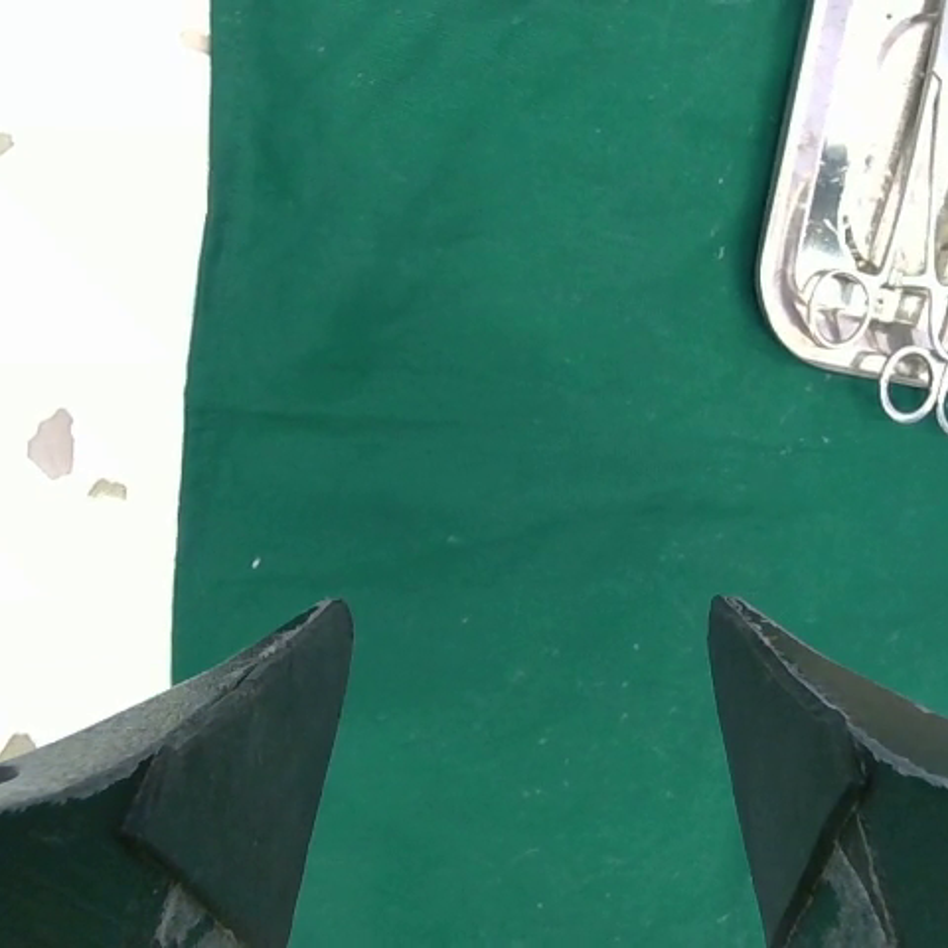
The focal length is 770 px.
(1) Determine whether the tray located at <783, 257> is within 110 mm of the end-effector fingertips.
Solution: no
